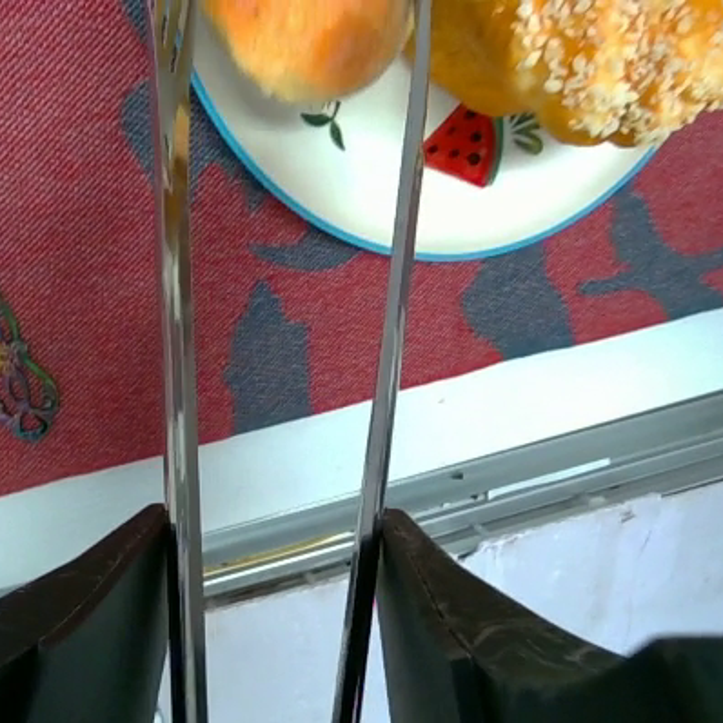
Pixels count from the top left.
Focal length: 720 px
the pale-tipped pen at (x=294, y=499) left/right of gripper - Pale-tipped pen not found.
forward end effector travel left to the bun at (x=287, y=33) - 11 cm.
